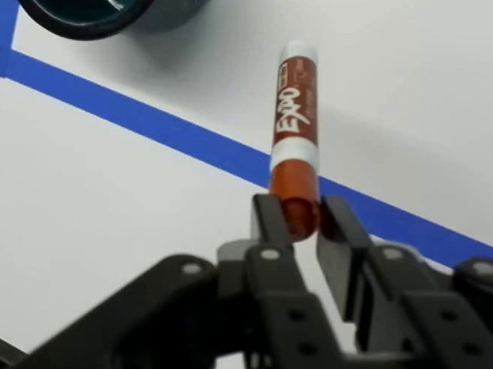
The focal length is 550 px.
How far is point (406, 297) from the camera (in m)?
0.103
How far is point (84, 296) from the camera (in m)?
0.468
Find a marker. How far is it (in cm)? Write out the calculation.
Pixel: (294, 159)
Edges: (273, 140), (317, 140)
Apparent size = 317 - 273 = 44 px
True size ≈ 1.6 cm
Depth = focal length × true size / apparent size = 550 × 1.6 / 44 = 20.0 cm
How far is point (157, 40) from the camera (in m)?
0.387
